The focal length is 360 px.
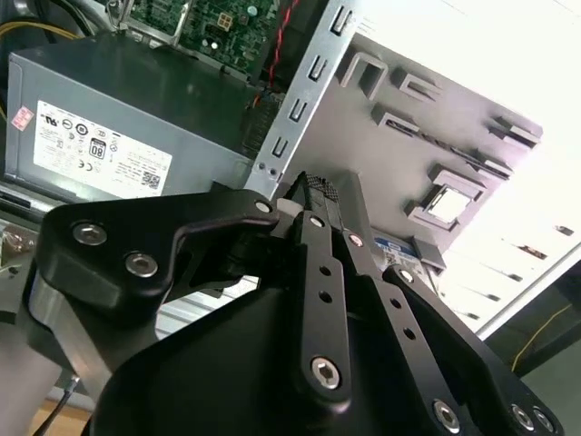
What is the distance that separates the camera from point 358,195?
1.099ft

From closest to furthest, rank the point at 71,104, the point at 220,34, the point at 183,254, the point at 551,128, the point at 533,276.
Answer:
the point at 183,254 → the point at 71,104 → the point at 220,34 → the point at 551,128 → the point at 533,276

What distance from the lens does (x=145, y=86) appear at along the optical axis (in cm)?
22.5

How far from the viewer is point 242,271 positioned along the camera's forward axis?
0.113m

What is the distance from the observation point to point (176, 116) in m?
0.211

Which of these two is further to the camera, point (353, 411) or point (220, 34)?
point (220, 34)

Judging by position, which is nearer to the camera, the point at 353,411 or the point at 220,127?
the point at 353,411

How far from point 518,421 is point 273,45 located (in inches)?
6.73

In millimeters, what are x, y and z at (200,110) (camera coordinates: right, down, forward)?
(-58, -68, 234)

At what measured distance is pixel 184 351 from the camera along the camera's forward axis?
6.6 centimetres

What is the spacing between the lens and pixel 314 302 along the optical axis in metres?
0.082

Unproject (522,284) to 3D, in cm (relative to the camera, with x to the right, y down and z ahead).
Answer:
(30.0, 8.9, 45.8)

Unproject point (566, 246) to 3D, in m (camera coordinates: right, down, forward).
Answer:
(0.330, 0.037, 0.424)

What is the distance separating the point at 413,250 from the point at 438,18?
0.231m

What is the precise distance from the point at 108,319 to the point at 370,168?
0.333 m

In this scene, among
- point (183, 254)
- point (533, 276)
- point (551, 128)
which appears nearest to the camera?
point (183, 254)

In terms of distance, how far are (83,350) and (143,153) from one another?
0.163 m

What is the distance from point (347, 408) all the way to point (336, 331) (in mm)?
17

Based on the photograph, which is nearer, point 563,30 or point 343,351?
point 343,351

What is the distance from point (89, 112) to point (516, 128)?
0.341 metres

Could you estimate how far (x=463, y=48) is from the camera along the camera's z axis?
317 mm

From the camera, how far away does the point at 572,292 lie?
140.6 centimetres

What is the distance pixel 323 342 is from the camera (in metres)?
0.072
